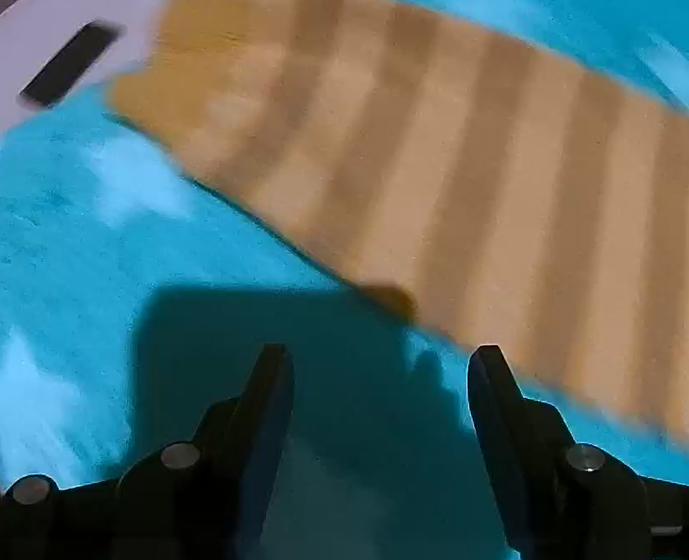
1. 0.07 m — is the surface at (649, 448) closer than that to the camera?
Nope.
2. Roughly how far is the surface at (279, 124) from the surface at (643, 357) in the actual scene?
0.163 m.
3. depth of the surface at (643, 357)
0.161 m.
4. From this vantage point, how far off is the surface at (182, 42)?
0.206 m.
5. Camera-to-surface at (388, 556) range?
0.146 m.
6. What distance separates the surface at (613, 384) from the camera?
0.159 m.
7. How far from the camera would you say the surface at (279, 124) is?
0.194 m.
8. In this picture, how far from the camera is the surface at (421, 36)?
0.195 m.
